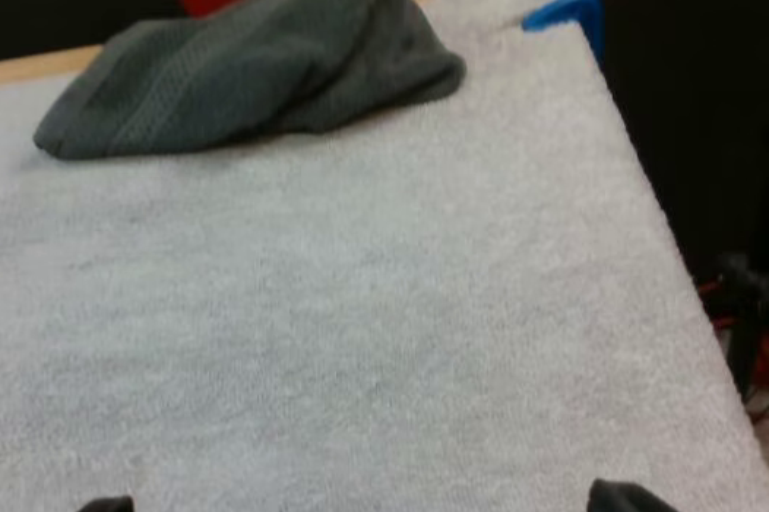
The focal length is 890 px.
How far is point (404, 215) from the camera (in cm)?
50.6
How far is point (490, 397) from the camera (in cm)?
40.8
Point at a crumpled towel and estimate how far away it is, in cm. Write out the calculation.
Position in the image: (250, 70)
Opposite edges: (56, 101), (440, 41)
Size in the image = sqrt((440 - 56)^2 + (101 - 41)^2) = 389 px
Real size: about 25.6 cm
Depth = focal length * real size / size in the image = 890 * 25.6 / 389 = 58.6 cm
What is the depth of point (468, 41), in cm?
61.7
